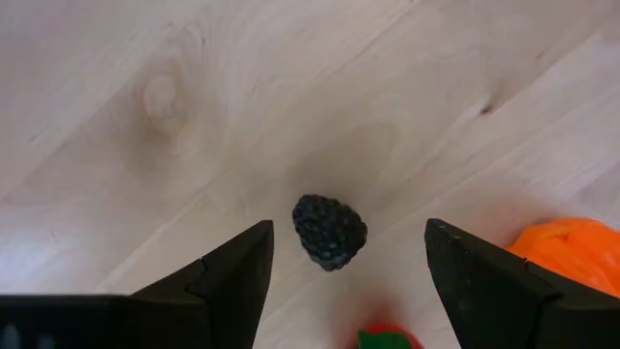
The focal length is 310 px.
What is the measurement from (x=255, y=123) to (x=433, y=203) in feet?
0.233

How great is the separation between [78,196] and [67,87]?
0.039 metres

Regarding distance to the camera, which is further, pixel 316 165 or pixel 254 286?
pixel 316 165

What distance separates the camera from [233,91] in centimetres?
10.7

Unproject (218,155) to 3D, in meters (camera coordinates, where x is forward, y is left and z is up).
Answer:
(0.112, 0.034, 0.008)

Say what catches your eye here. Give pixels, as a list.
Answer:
- black berry (330, 233)

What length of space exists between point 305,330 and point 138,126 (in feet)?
0.335

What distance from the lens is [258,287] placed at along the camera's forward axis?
9.4 centimetres

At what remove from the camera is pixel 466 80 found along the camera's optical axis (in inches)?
4.18

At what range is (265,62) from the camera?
0.105 m

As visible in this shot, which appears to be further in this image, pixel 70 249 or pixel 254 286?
pixel 70 249

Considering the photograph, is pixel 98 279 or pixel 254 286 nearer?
pixel 254 286

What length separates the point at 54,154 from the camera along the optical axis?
0.368ft

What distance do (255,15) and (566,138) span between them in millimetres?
116

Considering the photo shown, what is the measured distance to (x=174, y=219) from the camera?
0.118m

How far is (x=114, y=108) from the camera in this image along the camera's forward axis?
108 mm

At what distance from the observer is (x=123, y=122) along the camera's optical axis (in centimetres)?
11.0

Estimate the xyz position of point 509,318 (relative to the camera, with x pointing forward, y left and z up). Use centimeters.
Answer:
(6.1, -3.8, -2.8)
